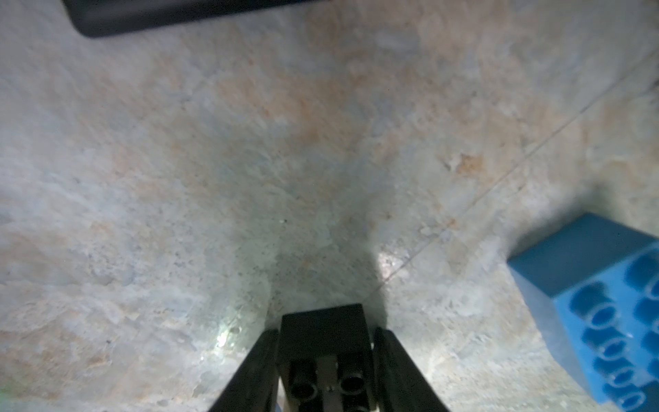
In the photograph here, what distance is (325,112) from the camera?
0.07 metres

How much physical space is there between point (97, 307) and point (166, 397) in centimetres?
5.2

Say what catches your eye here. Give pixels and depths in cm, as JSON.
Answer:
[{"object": "black brick", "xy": [322, 339], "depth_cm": 8.0}, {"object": "blue oblong brick", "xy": [599, 310], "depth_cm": 6.5}]

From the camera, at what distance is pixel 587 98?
0.07 meters

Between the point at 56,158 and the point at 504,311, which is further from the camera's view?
the point at 504,311

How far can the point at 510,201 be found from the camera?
0.08 m

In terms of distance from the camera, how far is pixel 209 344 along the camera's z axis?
95 mm

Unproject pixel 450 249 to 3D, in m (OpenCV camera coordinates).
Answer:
(0.045, 0.013, 0.083)

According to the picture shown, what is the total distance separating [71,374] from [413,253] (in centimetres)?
15.0

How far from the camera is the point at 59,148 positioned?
0.07 metres

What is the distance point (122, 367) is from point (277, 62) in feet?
0.42

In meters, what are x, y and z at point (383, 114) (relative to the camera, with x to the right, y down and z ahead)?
(0.017, -0.026, 0.066)

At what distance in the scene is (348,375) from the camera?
0.237ft

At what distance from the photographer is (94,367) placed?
97mm

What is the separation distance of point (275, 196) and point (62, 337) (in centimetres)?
10.3

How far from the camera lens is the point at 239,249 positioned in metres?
0.08

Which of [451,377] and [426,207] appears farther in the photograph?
[451,377]
